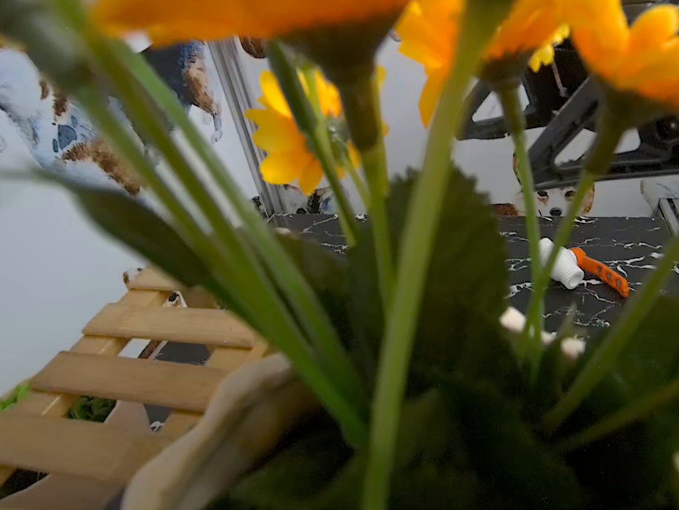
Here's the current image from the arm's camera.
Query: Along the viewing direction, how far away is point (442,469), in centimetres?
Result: 7.1
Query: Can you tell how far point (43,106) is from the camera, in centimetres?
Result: 56.6
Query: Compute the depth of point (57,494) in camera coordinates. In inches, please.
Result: 7.7
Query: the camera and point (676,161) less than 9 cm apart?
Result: No.
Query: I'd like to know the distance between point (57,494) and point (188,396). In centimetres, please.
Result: 4.7
